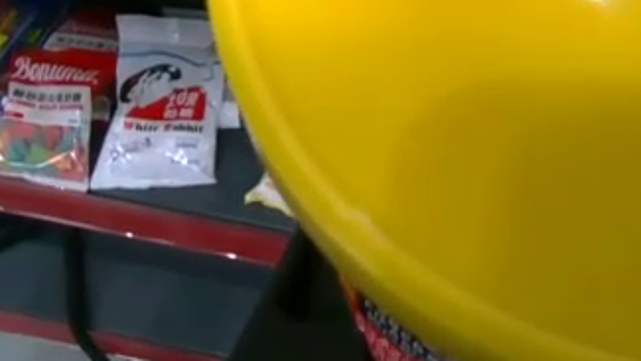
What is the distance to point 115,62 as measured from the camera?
0.828 metres

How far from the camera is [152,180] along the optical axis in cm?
77.7

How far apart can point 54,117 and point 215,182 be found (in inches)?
7.87

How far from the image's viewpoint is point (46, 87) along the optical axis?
2.678 feet

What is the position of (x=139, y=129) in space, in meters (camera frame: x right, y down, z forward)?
(-0.202, -0.060, 0.787)

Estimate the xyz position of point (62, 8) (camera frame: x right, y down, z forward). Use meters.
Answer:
(-0.333, -0.227, 0.918)

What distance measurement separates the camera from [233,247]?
0.765 m

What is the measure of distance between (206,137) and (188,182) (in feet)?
0.181

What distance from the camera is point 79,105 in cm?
80.3

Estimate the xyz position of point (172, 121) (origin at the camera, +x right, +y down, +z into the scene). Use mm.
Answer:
(-165, -69, 785)

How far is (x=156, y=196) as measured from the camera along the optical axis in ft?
2.543

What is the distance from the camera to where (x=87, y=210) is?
797 millimetres

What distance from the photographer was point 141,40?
2.704 ft

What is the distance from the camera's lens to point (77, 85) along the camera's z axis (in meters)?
0.807
